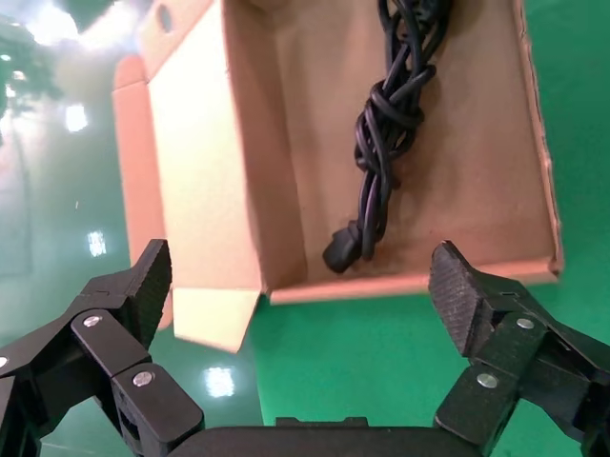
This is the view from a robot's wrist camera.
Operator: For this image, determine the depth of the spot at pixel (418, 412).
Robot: ~295 millimetres
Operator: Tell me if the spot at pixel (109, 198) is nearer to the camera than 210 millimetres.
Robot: No
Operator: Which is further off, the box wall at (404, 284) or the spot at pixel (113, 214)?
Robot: The spot at pixel (113, 214)
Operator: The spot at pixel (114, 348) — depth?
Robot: ~94 millimetres
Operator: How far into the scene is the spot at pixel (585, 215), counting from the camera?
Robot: ~241 millimetres
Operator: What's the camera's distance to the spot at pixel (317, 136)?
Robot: ~325 millimetres
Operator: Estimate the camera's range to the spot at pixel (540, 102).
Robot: ~250 millimetres
